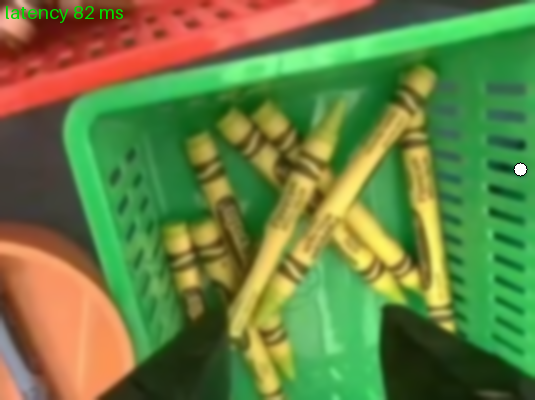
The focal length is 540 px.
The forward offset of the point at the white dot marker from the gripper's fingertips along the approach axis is 42 mm.
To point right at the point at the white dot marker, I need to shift 59 mm to the right and 26 mm up.
